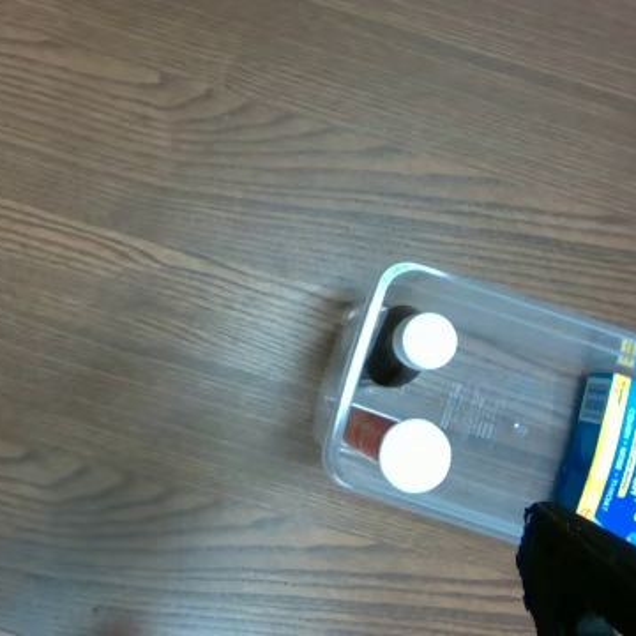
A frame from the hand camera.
Input: How far left or right of the fingertips is the round white cap at (416, 444)? In metres, please. Tell me briefly.
Output: Roughly 0.082 m right.
Input: How far left or right of the fingertips is the container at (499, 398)? In metres, please. Tell me briefly.
Output: Roughly 0.188 m right.
Input: Estimate how much forward motion is left before the fingertips draw level with the round white cap at (416, 444). In metres, please. Tell me briefly.
Output: 0.148 m along the approach axis.
